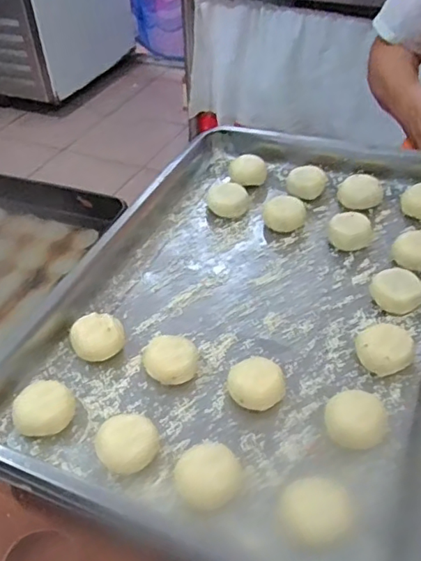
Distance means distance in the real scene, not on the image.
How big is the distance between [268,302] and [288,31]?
1.659 meters

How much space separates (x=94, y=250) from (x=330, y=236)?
291 mm

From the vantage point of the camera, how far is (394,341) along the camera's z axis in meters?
0.515

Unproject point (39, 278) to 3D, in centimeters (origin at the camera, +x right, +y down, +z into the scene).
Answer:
(-26.8, -0.3, 83.8)

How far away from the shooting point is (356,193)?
0.741 m

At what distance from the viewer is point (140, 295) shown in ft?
2.028

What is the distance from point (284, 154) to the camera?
32.77 inches

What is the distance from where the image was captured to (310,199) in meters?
0.744

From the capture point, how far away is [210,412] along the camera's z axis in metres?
0.493

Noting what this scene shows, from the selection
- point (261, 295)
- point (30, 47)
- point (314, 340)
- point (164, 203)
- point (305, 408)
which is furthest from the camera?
point (30, 47)

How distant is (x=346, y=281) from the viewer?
0.625 m

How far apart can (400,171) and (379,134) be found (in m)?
1.299

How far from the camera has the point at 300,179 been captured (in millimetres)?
753

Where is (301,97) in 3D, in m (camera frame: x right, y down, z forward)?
(0.345, -0.692, 2.134)

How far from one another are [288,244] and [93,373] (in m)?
0.304

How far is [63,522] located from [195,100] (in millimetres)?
2167

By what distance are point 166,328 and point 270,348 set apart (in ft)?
0.371

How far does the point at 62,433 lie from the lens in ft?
1.553

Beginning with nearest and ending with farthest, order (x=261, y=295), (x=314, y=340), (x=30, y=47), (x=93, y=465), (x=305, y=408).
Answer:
1. (x=93, y=465)
2. (x=305, y=408)
3. (x=314, y=340)
4. (x=261, y=295)
5. (x=30, y=47)

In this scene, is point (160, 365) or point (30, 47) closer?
point (160, 365)

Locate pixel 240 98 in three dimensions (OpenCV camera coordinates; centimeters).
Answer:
(12.4, -74.6, 230.9)

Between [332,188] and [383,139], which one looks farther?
[383,139]

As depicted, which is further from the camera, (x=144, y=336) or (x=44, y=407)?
(x=144, y=336)
